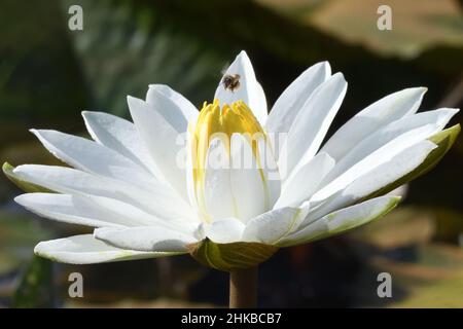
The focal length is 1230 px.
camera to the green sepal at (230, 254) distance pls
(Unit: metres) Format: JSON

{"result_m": 0.334}

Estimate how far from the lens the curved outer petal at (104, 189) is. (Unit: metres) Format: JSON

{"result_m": 0.354}

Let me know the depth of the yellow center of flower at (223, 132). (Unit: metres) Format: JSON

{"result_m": 0.363}

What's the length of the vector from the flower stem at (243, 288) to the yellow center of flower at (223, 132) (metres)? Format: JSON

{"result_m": 0.051}

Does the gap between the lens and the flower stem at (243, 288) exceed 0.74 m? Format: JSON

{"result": false}

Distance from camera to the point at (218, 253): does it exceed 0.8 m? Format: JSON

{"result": false}

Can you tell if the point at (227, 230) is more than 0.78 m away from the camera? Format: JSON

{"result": false}

